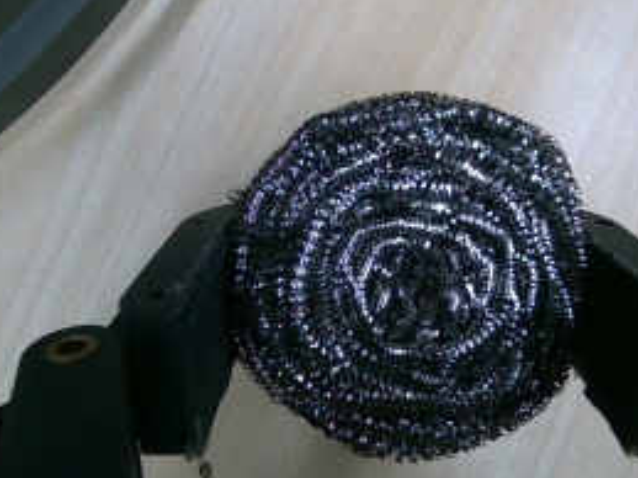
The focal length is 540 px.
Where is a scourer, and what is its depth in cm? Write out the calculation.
Location: (410, 227)
Edge pixels: (408, 94), (408, 457)
Size in pixels = 457 − 94 = 363 px
Physical size ≈ 5.7 cm
Depth = focal length × physical size / size in pixels = 540 × 5.7 / 363 = 8.5 cm
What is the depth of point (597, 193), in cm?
14.7
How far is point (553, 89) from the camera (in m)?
0.15
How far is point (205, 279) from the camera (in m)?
0.08
